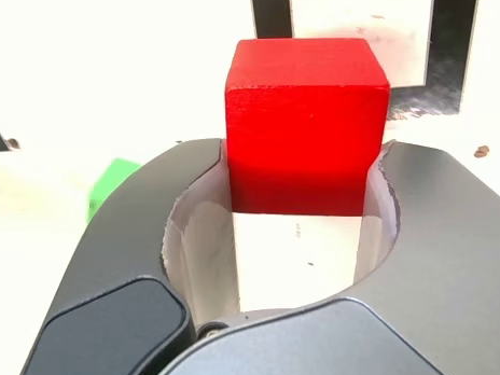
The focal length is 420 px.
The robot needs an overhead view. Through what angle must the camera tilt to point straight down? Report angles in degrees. 37 degrees
